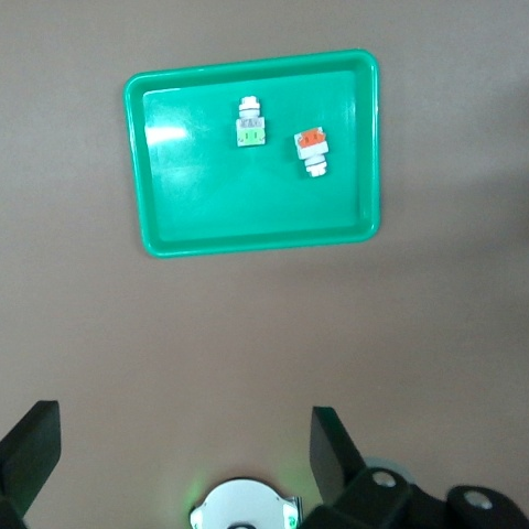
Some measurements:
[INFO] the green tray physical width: 337 mm
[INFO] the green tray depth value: 626 mm
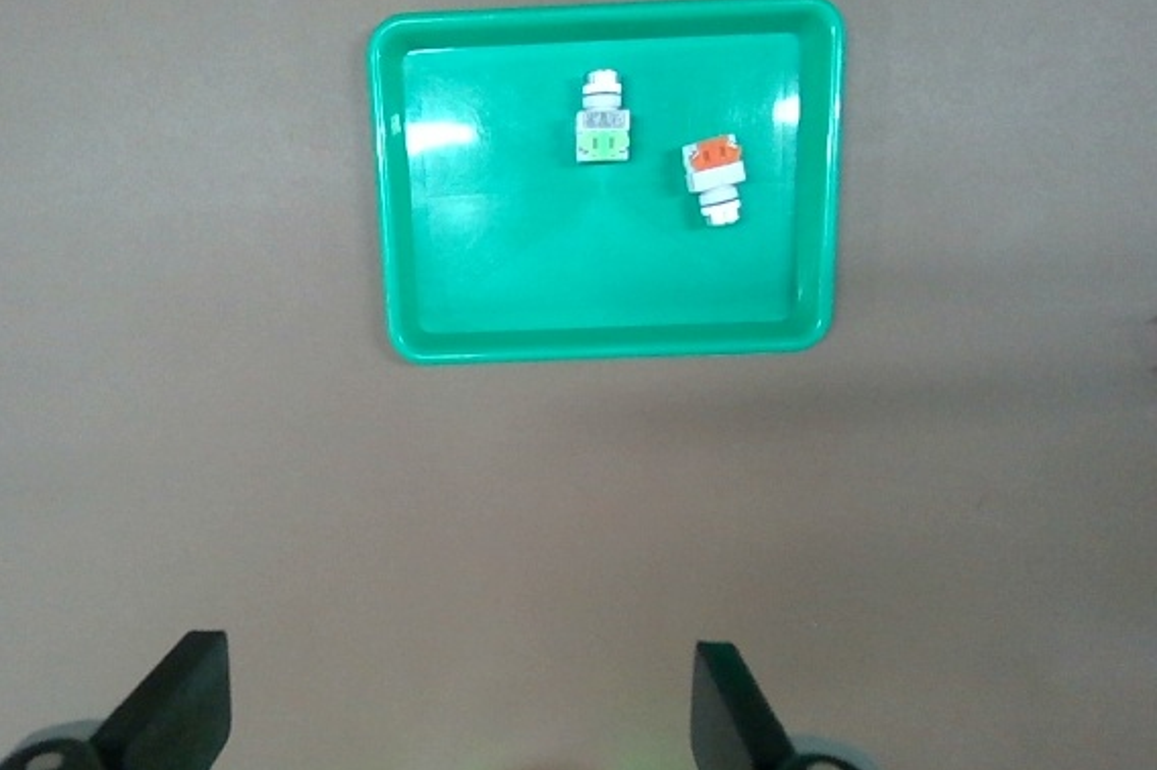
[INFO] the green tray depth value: 586 mm
